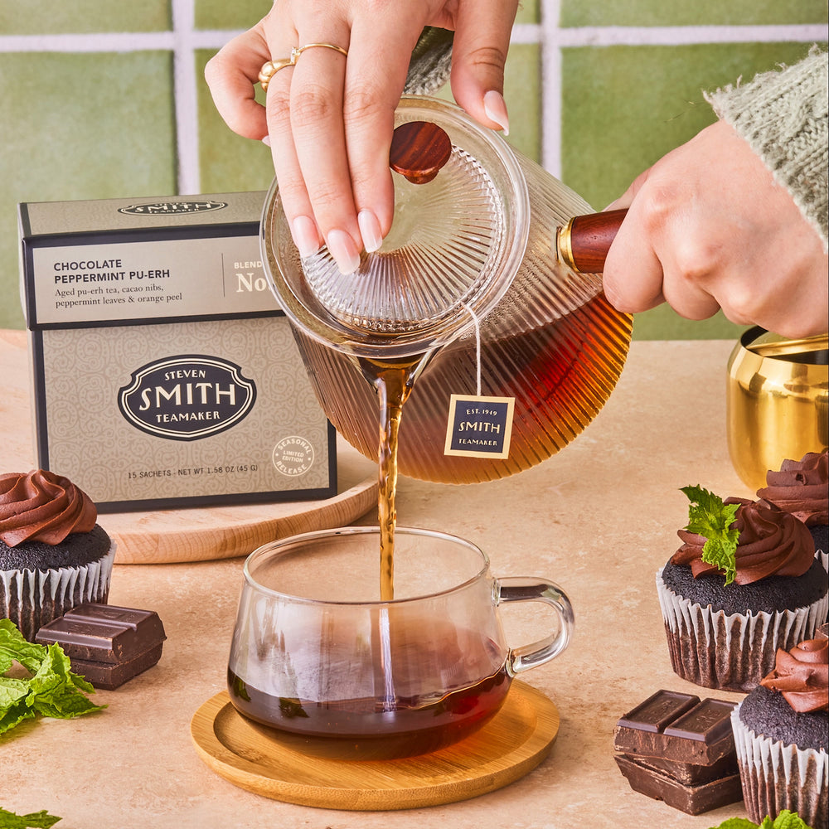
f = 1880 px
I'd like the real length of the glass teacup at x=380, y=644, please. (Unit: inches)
4.3 inches
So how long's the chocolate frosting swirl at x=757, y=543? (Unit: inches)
2.0 inches
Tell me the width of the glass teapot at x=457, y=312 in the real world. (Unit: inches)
5.6 inches
